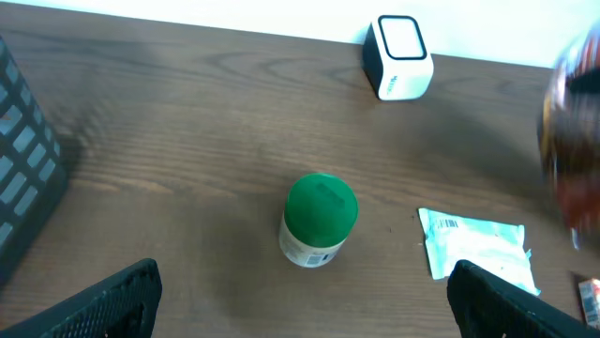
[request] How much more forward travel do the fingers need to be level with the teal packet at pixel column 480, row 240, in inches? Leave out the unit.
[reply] 7.8
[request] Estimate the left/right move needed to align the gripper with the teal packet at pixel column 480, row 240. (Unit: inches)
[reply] 7.9 right
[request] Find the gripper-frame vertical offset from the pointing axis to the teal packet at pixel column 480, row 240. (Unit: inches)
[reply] 5.8 down
